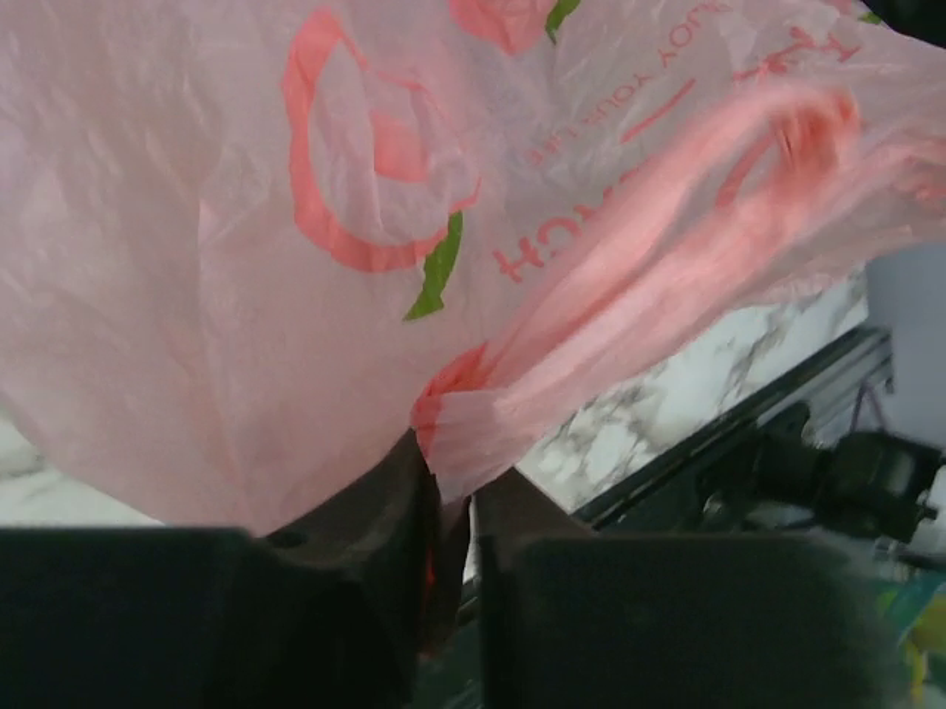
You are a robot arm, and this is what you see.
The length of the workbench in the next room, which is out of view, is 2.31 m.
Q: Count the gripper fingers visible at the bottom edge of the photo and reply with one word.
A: Two
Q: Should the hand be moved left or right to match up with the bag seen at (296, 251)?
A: left
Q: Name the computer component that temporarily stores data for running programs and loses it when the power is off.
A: RAM (random-access memory)
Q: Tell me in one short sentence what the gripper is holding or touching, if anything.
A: The gripper is pinching part of a thin, pinkish plastic bag.
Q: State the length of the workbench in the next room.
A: 2.31 m
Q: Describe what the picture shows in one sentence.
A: A close-up wrist-camera view shows a dark gripper with a translucent pinkish plastic bag printed with red and green designs, above a white marble-patterned surface with dark equipment at the right.
